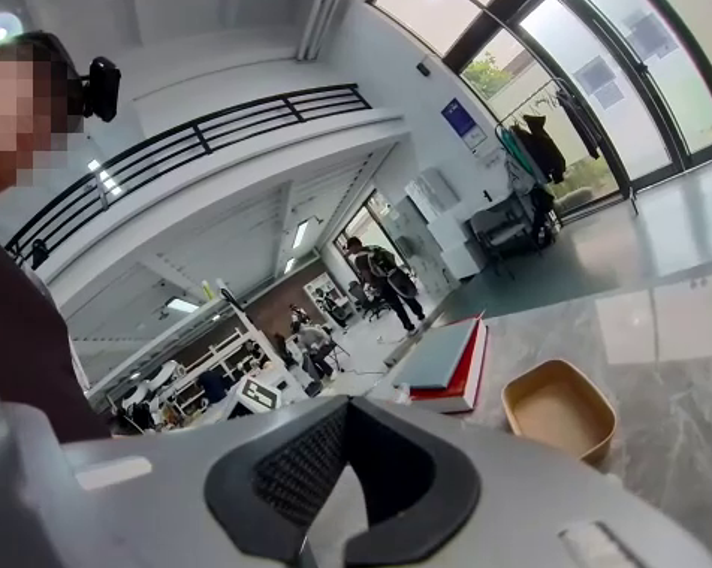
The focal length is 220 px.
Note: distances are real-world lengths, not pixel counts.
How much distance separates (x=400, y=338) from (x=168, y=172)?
3.650 meters

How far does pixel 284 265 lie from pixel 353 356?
250.9 cm

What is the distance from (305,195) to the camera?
11.806ft

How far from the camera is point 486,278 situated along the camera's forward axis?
2.673 meters

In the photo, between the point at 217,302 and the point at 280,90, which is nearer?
the point at 217,302

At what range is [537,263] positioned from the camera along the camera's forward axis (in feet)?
6.681

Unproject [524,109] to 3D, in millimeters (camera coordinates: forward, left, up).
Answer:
(1834, -1918, 1989)

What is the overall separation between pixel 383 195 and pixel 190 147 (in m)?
3.200

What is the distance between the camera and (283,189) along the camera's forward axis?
2.840 metres

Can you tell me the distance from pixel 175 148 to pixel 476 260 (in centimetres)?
401.5

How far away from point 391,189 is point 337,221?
1.531 meters

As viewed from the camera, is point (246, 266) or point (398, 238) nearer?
point (398, 238)

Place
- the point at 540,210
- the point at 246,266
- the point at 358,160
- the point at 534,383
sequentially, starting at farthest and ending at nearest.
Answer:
the point at 246,266 → the point at 358,160 → the point at 540,210 → the point at 534,383

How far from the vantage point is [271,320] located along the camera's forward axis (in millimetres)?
4716

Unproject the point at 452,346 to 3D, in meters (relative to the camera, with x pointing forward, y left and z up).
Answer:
(0.471, -0.215, -0.138)

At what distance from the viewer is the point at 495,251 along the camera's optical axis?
2177mm

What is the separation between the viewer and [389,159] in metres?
3.541

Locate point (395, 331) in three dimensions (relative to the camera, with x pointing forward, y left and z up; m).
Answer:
(3.700, -0.666, -0.789)

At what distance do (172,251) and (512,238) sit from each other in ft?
14.378

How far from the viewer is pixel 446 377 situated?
1.268ft

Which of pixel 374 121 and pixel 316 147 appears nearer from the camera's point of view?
pixel 316 147

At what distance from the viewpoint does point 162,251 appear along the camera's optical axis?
223.3cm

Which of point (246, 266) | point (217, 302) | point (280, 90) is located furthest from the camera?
point (246, 266)
